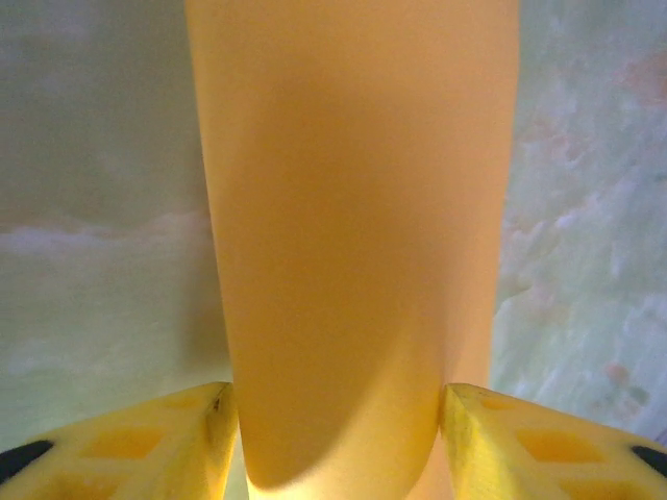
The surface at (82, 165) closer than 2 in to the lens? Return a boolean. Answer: False
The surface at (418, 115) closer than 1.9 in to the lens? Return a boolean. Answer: False
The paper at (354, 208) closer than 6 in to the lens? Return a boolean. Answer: True
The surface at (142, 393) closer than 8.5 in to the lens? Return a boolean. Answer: True
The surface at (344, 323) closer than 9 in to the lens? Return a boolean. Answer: True
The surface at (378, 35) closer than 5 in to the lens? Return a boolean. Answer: True
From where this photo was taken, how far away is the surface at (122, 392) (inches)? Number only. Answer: 3.3
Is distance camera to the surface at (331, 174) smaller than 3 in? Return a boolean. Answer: False
